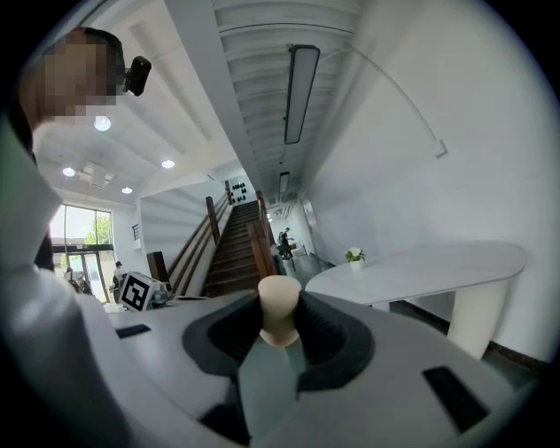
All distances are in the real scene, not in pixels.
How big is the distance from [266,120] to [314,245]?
152.66 inches

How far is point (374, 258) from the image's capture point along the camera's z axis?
851 millimetres

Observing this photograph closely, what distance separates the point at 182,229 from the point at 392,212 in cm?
303.8

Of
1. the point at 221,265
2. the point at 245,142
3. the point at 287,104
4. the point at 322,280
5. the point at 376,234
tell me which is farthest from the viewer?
the point at 221,265

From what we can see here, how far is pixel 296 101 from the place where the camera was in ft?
3.246

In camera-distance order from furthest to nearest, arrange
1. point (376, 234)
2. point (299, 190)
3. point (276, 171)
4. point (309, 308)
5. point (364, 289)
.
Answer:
point (299, 190) → point (276, 171) → point (376, 234) → point (364, 289) → point (309, 308)

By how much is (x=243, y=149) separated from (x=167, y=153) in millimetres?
4588

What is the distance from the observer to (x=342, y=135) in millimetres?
1394

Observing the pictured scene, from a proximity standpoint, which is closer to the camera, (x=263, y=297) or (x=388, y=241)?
(x=263, y=297)

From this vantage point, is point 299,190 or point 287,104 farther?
point 299,190

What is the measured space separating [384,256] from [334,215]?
1615 millimetres

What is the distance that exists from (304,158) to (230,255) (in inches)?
107.28

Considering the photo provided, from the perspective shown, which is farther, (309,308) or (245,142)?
(245,142)

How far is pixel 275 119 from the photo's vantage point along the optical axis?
5.117ft

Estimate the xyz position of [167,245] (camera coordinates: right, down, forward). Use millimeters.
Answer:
(-1683, 319, 1635)

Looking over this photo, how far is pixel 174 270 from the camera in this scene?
5.282ft

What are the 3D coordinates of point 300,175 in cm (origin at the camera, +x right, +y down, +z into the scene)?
(60.2, -140.5, 372.0)

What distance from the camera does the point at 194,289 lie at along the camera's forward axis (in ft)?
6.076

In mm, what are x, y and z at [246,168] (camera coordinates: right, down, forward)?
(-608, -1011, 2299)

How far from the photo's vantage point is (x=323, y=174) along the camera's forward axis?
7.570 feet

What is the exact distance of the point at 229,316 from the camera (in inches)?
2.69

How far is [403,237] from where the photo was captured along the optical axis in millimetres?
954

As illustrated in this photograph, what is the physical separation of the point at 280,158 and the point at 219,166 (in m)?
4.157
